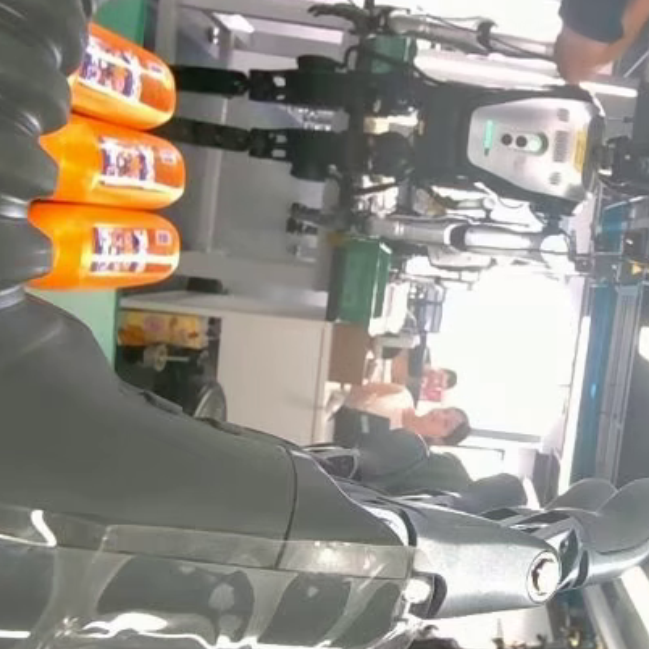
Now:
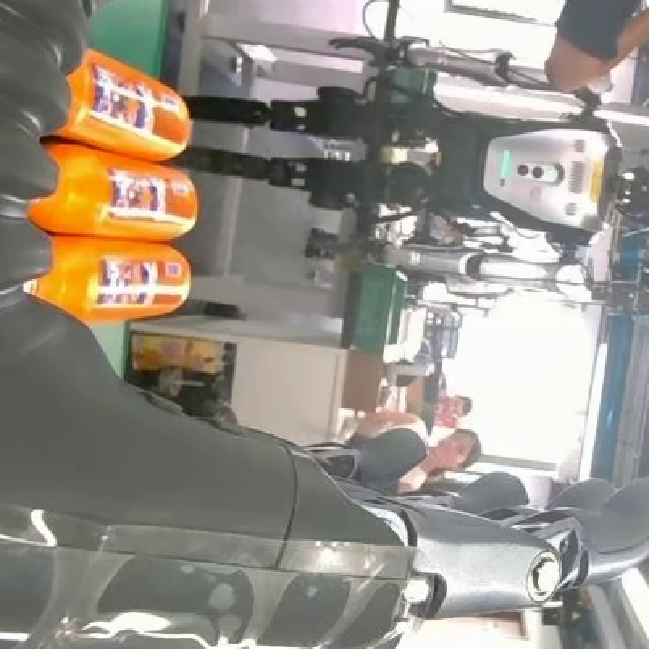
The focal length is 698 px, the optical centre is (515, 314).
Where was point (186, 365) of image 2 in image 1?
[170, 341]
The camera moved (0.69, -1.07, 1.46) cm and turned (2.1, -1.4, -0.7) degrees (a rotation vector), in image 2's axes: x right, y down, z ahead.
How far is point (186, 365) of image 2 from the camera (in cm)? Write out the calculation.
Match in image 1: (170, 341)
Lens distortion: small
Corrected for the turn = (170, 341) rotated by (-2.1, 1.4, 0.7) degrees = (190, 362)
Disparity in x = 190 - 186 = 4 px, too small to triangulate
Depth ~ 222.9 cm
